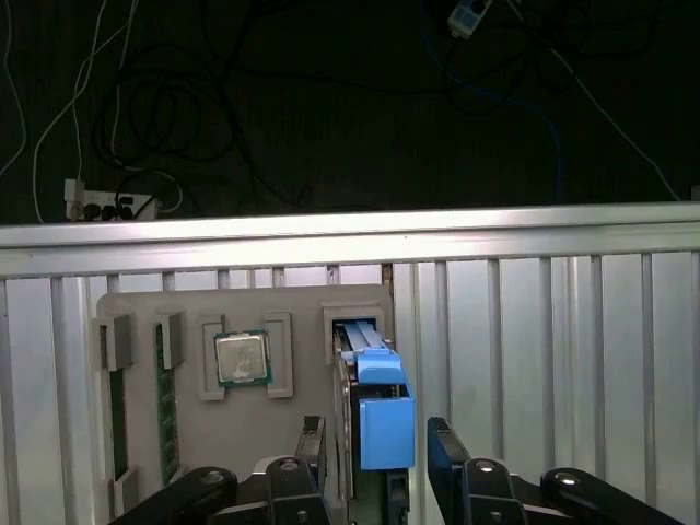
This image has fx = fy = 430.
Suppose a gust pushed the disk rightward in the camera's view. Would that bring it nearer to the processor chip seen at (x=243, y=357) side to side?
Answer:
no
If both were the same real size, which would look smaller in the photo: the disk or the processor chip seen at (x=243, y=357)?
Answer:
the processor chip
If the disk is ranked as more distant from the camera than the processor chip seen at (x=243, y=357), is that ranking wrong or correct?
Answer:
wrong
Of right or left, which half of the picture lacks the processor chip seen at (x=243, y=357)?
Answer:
right
